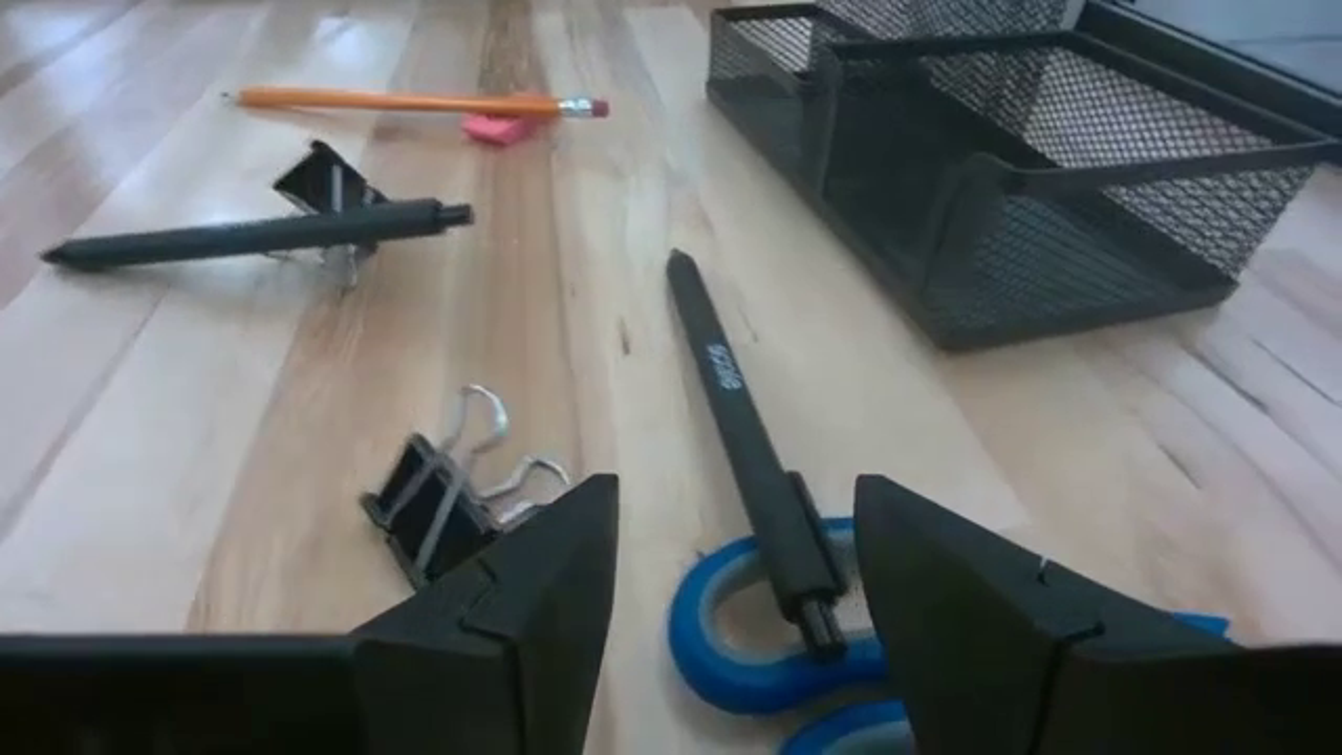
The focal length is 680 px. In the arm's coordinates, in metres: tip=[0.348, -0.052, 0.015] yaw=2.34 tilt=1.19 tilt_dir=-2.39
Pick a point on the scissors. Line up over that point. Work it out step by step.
Scissors: at (732, 628)
Where the gripper would land: (724, 577)
Error right in the image: about 0.003 m
Error up in the image: about -0.004 m
Image right, in the arm's axes = (cos(yaw), sin(yaw)) = (cos(2.34), sin(2.34)) = (-0.696, 0.718)
Image up, in the arm's axes = (-sin(yaw), cos(yaw)) = (-0.718, -0.696)
Move = error right * image right + error up * image up = 0.003 * (-0.696, 0.718) + (-0.004) * (-0.718, -0.696) = (0.001, 0.005) m
Target = tip + move = (0.348, -0.052) + (0.001, 0.005) = (0.349, -0.047) m
Distance to move = sqrt(0.001^2 + 0.005^2) = 0.005 m
Lined up to begin with (within 0.02 m)? 0.005 < 0.02, so yes
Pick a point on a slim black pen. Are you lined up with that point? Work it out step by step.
Slim black pen: at (747, 439)
Where the gripper would land: (724, 577)
Error right in the image: about 0.006 m
Error up in the image: about 0.029 m
Image right, in the arm's axes = (cos(yaw), sin(yaw)) = (cos(2.34), sin(2.34)) = (-0.696, 0.718)
Image up, in the arm's axes = (-sin(yaw), cos(yaw)) = (-0.718, -0.696)
Move = error right * image right + error up * image up = 0.006 * (-0.696, 0.718) + 0.029 * (-0.718, -0.696) = (-0.025, -0.016) m
Target = tip + move = (0.348, -0.052) + (-0.025, -0.016) = (0.323, -0.068) m
Distance to move = sqrt((-0.025)^2 + (-0.016)^2) = 0.030 m
Lined up (within 0.02 m)? 0.030 >= 0.02, so no
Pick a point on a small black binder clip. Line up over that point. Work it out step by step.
Small black binder clip: at (428, 504)
Where the gripper would land: (724, 577)
Error right in the image: about -0.058 m
Error up in the image: about 0.015 m
Image right, in the arm's axes = (cos(yaw), sin(yaw)) = (cos(2.34), sin(2.34)) = (-0.696, 0.718)
Image up, in the arm's axes = (-sin(yaw), cos(yaw)) = (-0.718, -0.696)
Move = error right * image right + error up * image up = -0.058 * (-0.696, 0.718) + 0.015 * (-0.718, -0.696) = (0.030, -0.052) m
Target = tip + move = (0.348, -0.052) + (0.030, -0.052) = (0.378, -0.104) m
Distance to move = sqrt(0.030^2 + (-0.052)^2) = 0.060 m
Lined up to begin with (within 0.02 m)? 0.060 >= 0.02, so no
